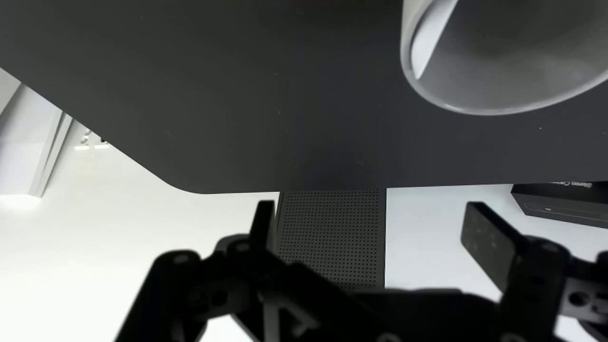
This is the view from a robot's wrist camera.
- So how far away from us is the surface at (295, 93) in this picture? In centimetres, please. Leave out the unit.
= 37.1
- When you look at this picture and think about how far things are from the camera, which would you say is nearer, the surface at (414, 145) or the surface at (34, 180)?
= surface at (414, 145)
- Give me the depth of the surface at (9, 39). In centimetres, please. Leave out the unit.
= 35.1
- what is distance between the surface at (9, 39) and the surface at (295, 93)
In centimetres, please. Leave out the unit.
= 29.2
